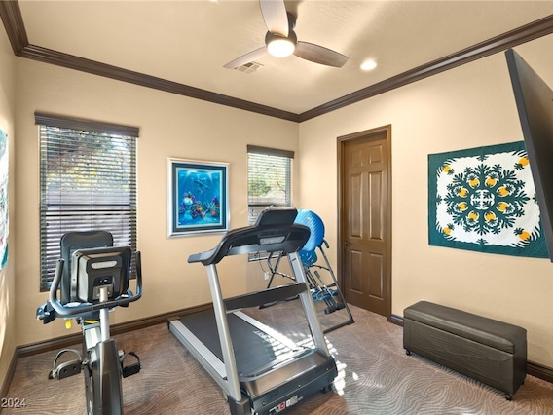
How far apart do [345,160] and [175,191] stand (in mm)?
2452

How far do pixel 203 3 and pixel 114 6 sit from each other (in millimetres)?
708

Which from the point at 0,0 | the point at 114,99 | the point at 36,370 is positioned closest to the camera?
the point at 0,0

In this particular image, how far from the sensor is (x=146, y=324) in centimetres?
355

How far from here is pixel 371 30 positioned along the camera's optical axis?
2.55 metres

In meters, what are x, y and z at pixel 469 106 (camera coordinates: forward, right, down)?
(2.89, 1.96, -1.02)

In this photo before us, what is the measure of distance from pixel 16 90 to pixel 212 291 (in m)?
2.78

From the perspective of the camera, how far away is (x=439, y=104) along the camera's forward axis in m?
3.14

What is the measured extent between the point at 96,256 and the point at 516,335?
124 inches

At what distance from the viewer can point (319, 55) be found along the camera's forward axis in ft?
8.40

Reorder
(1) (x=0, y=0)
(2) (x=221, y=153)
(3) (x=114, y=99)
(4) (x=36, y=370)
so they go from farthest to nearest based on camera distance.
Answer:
(2) (x=221, y=153) > (3) (x=114, y=99) > (4) (x=36, y=370) > (1) (x=0, y=0)

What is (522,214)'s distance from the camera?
2.54 metres

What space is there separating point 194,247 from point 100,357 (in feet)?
7.16

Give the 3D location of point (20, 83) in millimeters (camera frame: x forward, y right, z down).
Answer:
(2876, -2475, -1204)

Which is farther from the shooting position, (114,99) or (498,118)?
(114,99)

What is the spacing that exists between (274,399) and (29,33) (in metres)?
3.67

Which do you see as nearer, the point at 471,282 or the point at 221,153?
the point at 471,282

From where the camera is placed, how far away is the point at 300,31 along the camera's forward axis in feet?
8.47

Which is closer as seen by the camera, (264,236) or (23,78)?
(264,236)

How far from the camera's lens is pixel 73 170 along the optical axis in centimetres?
314

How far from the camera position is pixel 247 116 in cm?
445

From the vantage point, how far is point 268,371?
2.17 meters

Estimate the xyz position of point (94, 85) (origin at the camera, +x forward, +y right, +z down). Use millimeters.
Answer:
(3237, -1990, -1343)
